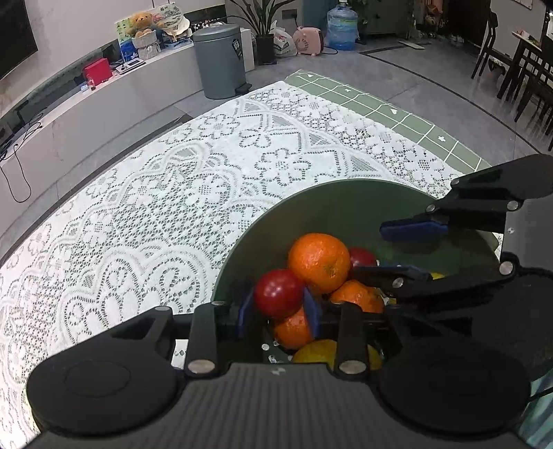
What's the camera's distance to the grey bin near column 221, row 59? I'd estimate 106 centimetres.
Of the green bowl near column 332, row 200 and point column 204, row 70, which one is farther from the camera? Point column 204, row 70, I'd say.
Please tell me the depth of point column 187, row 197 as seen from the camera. I'd estimate 28 centimetres.
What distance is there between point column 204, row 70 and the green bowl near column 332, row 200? About 133 centimetres apart.
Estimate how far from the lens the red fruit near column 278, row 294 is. Roughly 14 centimetres.
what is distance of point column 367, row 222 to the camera About 20 centimetres.
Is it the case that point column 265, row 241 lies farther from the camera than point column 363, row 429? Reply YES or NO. YES
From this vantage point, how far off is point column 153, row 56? 105 centimetres from the camera.
